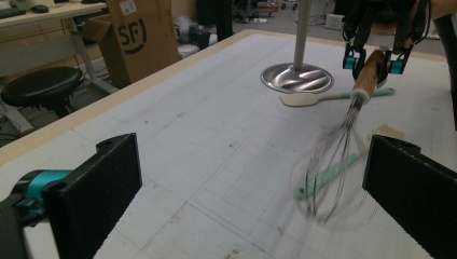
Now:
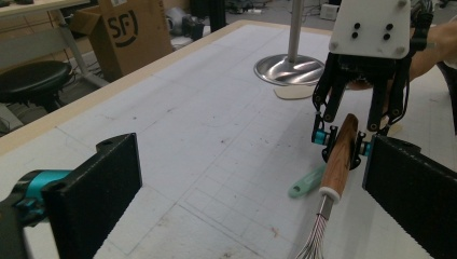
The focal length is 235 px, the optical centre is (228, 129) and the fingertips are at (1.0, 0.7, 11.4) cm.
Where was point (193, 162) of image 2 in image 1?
[202, 164]
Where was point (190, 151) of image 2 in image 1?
[199, 154]
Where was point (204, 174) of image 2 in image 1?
[213, 176]
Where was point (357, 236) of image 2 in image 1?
[359, 237]
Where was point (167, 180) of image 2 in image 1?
[178, 181]
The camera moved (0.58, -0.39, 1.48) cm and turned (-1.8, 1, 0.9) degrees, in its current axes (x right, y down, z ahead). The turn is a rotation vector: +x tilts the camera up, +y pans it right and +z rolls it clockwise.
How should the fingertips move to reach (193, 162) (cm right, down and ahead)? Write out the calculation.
Match in image 1: (202, 164)
Lens distortion: small
Corrected for the turn = (202, 164) rotated by (1.8, -1, -0.9) degrees = (198, 157)
Shift in x = 198 - 193 = 5 px, too small to triangulate
Depth by eye: about 29.2 cm
Right of the camera = (x - centre x) * depth / focal length = (193 - 228) * 29.2 / 235 = -4.3 cm
Down from the camera = (y - centre y) * depth / focal length = (162 - 129) * 29.2 / 235 = 4.1 cm
Offset = (right, down, depth) - fingertips = (-4.3, 4.1, 29.2) - (1.0, 0.7, 11.4) = (-5.3, 3.4, 17.8) cm
If I closed now, would that point be between the fingertips? no
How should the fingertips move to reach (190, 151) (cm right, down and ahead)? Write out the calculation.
Match in image 1: (199, 154)
Lens distortion: small
Corrected for the turn = (199, 154) rotated by (1.8, -1, -0.9) degrees = (195, 147)
Shift in x = 195 - 190 = 5 px, too small to triangulate
Depth by eye: about 30.7 cm
Right of the camera = (x - centre x) * depth / focal length = (190 - 228) * 30.7 / 235 = -5.0 cm
Down from the camera = (y - centre y) * depth / focal length = (151 - 129) * 30.7 / 235 = 2.9 cm
Offset = (right, down, depth) - fingertips = (-5.0, 2.9, 30.7) - (1.0, 0.7, 11.4) = (-6.0, 2.2, 19.3) cm
If I closed now, would that point be between the fingertips? no
